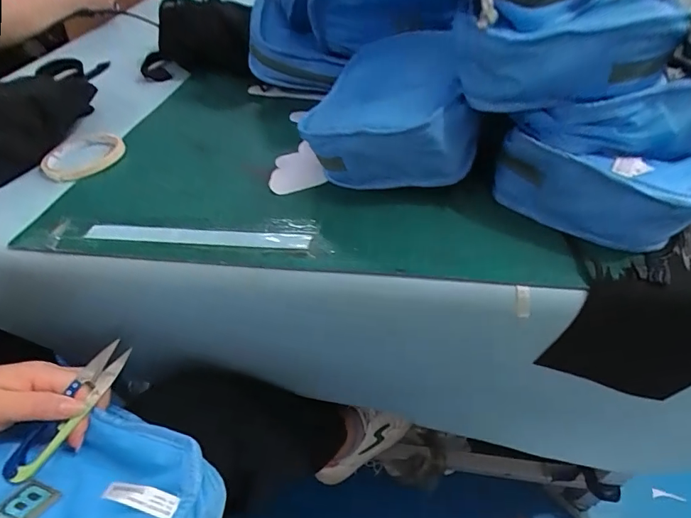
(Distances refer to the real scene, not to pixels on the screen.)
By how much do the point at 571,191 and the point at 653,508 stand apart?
2.890 ft

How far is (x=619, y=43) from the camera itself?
29.9 centimetres

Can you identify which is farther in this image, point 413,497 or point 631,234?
point 413,497

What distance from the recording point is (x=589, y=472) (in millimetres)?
754

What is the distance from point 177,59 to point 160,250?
0.43m

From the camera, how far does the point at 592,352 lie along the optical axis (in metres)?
0.36

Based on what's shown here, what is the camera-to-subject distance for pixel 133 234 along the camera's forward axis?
0.40 metres

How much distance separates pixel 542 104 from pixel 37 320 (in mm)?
566

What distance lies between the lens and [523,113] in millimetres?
356

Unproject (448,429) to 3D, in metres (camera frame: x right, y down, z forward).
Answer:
(0.129, 0.213, 0.513)

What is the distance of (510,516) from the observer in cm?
82.5

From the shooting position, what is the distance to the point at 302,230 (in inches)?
15.11

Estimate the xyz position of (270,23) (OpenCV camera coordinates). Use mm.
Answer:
(-103, -325, 578)

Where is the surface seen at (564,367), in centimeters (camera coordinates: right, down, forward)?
(20.5, 10.1, 38.1)

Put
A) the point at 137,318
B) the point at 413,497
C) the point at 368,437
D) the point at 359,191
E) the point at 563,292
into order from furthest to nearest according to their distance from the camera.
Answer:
the point at 413,497 > the point at 368,437 > the point at 137,318 > the point at 359,191 > the point at 563,292

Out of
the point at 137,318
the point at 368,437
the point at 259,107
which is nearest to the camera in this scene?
the point at 137,318

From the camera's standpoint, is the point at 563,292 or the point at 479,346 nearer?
the point at 563,292

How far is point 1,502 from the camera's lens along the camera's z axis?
1.023 ft

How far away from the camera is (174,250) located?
1.245 feet

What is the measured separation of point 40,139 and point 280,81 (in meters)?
0.29

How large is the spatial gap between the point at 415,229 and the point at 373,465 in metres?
0.64

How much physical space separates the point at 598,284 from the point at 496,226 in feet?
0.32

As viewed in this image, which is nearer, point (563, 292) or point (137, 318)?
point (563, 292)
